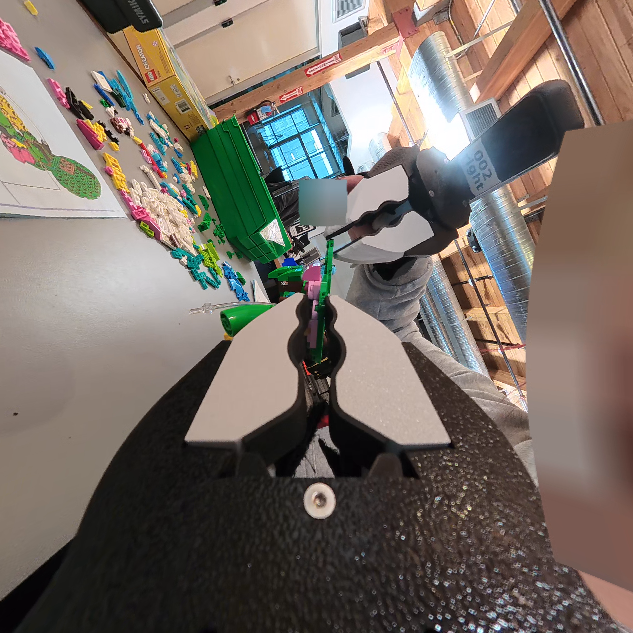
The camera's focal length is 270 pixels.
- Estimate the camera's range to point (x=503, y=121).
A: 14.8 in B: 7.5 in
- B: 7.5 in
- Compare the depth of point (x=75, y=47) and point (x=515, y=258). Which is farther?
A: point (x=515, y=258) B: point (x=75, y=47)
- A: point (x=515, y=258)
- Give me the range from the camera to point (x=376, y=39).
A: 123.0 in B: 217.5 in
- A: 123.0 in
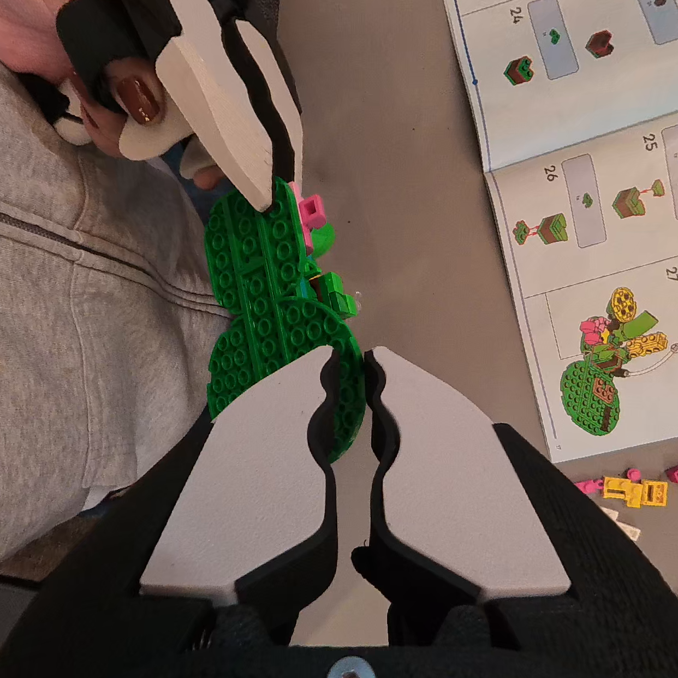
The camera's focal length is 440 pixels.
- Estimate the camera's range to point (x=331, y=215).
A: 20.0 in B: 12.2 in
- B: 12.2 in
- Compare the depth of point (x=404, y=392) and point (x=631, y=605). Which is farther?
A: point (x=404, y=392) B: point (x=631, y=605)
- A: point (x=404, y=392)
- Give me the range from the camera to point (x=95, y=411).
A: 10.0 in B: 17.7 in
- A: 10.0 in
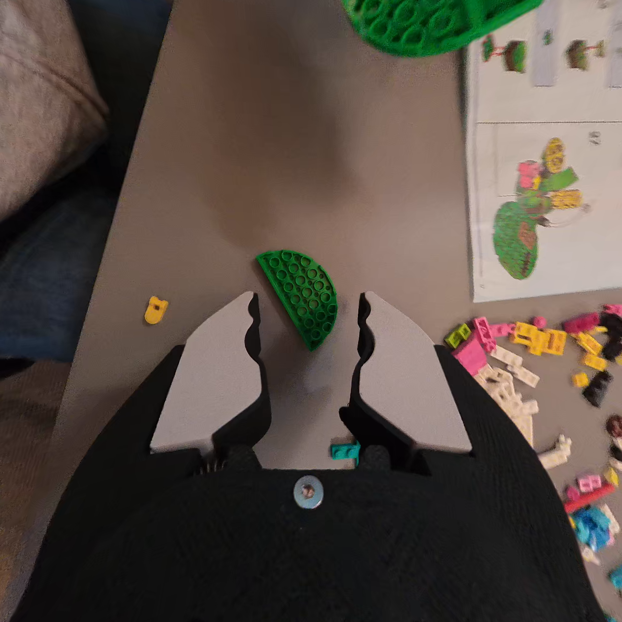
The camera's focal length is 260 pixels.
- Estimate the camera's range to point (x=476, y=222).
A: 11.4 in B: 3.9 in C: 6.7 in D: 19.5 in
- C: 6.7 in
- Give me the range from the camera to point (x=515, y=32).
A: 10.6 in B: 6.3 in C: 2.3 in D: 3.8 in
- B: 6.3 in
